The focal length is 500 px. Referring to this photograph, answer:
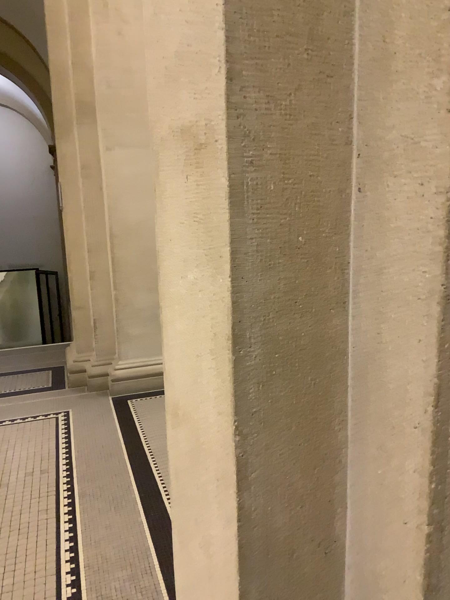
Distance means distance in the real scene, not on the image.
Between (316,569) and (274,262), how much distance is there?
0.50 meters

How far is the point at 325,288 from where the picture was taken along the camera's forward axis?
28.3 inches

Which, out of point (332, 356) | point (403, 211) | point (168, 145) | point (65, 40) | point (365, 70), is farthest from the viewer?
point (65, 40)

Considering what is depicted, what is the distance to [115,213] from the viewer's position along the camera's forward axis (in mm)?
4168

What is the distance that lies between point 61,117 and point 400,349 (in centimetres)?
411

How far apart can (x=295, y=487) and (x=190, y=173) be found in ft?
1.69

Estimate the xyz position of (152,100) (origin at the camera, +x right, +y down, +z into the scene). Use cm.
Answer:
(-14, -39, 100)

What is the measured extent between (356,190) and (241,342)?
0.86 ft

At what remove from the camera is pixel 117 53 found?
3906 millimetres

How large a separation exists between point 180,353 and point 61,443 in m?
2.75

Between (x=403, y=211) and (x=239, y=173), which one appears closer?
(x=403, y=211)

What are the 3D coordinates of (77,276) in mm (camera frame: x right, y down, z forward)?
(-1279, -147, 4348)

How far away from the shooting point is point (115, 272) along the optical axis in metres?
4.24

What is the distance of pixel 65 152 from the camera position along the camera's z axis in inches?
163

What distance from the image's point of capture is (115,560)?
225 centimetres

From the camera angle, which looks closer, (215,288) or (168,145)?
(215,288)

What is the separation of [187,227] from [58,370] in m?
4.49

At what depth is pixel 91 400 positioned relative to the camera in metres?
4.17

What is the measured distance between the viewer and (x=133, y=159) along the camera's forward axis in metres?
4.07

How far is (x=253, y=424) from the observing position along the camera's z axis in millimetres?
718

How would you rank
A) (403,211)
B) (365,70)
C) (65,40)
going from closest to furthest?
(403,211) < (365,70) < (65,40)

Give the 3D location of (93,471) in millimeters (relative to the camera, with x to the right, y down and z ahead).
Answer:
(-788, 1075, 3018)

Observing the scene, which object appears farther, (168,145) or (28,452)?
(28,452)
